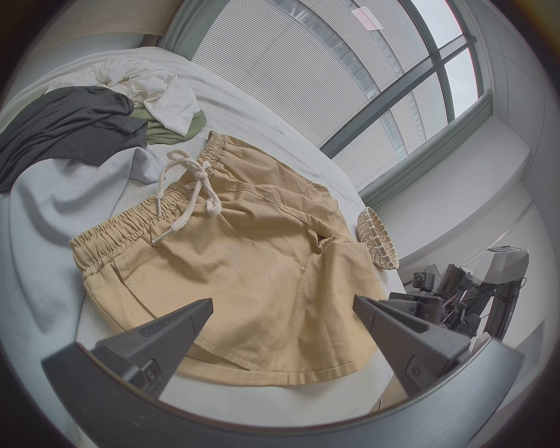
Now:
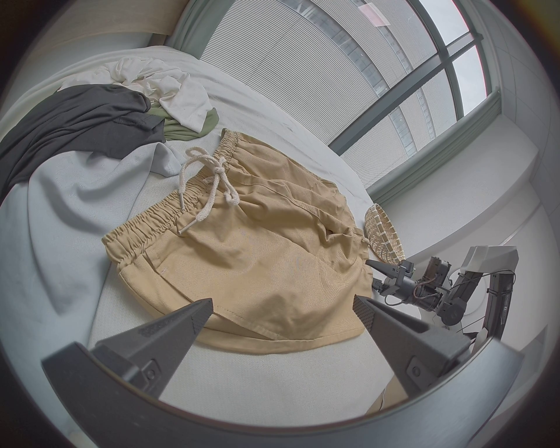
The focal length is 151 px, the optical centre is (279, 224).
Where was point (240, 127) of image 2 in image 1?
[228, 130]
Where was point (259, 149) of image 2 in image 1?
[247, 152]
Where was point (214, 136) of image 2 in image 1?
[200, 139]
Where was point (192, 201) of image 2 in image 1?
[170, 207]
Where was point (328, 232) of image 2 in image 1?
[320, 238]
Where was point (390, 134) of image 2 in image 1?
[381, 137]
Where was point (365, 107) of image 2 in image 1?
[356, 110]
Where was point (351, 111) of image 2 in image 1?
[343, 115]
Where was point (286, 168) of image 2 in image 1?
[276, 172]
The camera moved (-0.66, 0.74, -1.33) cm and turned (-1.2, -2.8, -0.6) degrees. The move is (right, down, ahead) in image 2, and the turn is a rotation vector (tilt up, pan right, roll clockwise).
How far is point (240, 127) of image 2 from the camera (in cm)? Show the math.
Match in image 1: (228, 130)
Lens distortion: too large to triangulate
Estimated depth: about 34.6 cm
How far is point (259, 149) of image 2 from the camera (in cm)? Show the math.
Match in image 1: (247, 152)
Lens distortion: too large to triangulate
Estimated depth: about 27.9 cm
